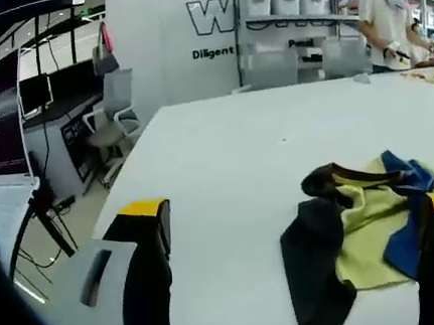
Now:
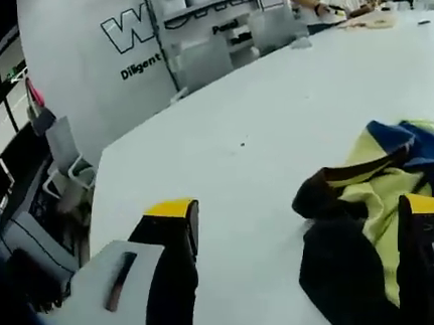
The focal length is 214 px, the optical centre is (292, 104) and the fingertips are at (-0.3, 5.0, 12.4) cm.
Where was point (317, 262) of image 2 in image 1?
[302, 225]
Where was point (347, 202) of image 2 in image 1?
[340, 193]
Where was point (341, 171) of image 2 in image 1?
[346, 171]
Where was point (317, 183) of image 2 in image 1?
[325, 173]
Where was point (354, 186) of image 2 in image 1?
[351, 185]
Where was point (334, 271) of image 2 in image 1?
[310, 236]
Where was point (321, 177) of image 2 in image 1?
[329, 169]
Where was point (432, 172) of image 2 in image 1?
[413, 197]
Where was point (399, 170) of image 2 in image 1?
[389, 189]
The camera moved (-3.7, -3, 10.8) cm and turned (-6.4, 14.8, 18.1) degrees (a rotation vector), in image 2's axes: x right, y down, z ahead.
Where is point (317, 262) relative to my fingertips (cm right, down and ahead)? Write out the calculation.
In image 1: (302, 225)
Lens distortion: too large to triangulate
Depth ≈ 19.0 cm
Right of the camera ≈ 2.8 cm
Down from the camera ≈ 17.6 cm
From the fingertips = (right, down, depth) − fingertips = (2.8, 17.6, 19.0) − (-0.3, 5.0, 12.4) = (3.1, 12.6, 6.6) cm
Between the fingers? no
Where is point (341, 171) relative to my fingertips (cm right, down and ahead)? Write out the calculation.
In image 1: (346, 171)
Lens distortion: small
With the camera's turn undone = (346, 171) rotated by (6.4, -14.8, -18.1) degrees = (303, 133)
Disparity in x = 303 − 341 = -38 px
Pixels from centre = 303 − 292 = 11 px
Depth = (focal length × move right − pixels from centre × move ahead) ÷ disparity = (214 × (-3.7) − 11 × 10.8) ÷ (-38) = (-791.8 − 118.8) ÷ (-38) = -910.6 ÷ (-38) = 24.0 cm
Right of the camera ≈ 5.9 cm
Down from the camera ≈ 8.0 cm
From the fingertips = (right, down, depth) − fingertips = (5.9, 8.0, 24.0) − (-0.3, 5.0, 12.4) = (6.2, 3.0, 11.6) cm
Between the fingers? no
